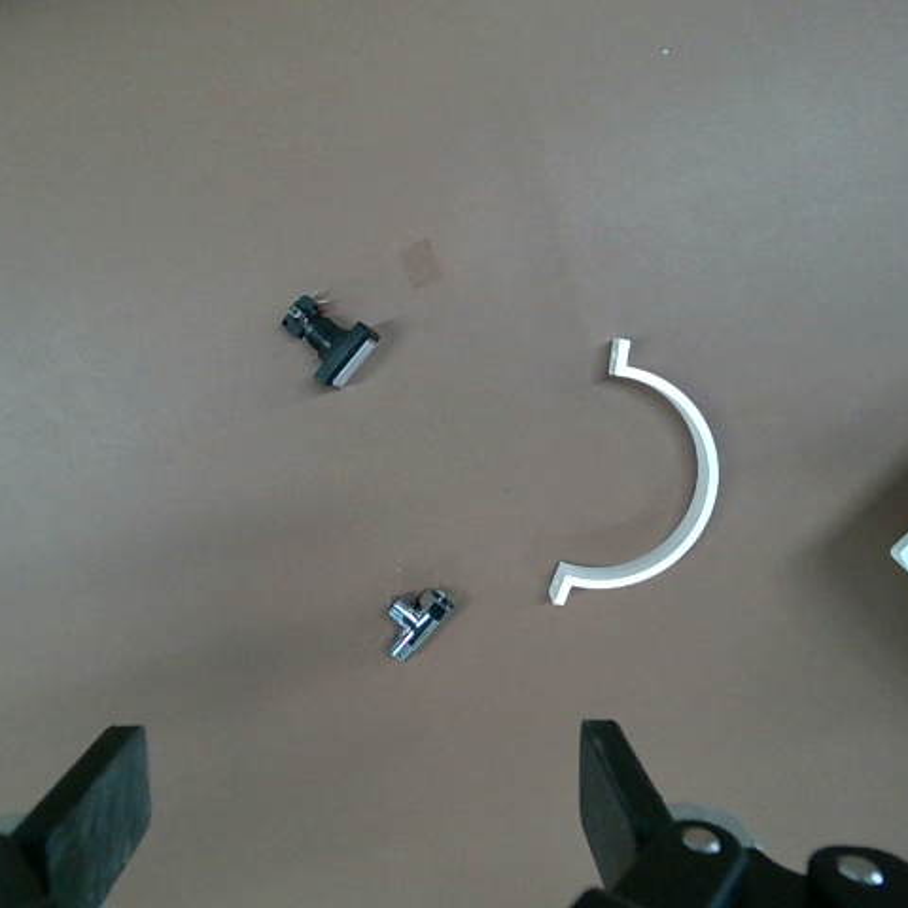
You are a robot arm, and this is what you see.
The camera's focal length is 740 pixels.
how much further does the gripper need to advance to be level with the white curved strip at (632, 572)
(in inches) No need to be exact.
Something like 14 in.

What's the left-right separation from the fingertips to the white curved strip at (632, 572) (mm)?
About 168 mm right, I think.

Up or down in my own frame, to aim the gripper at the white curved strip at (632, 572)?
Move down.

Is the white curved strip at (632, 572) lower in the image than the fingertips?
No.

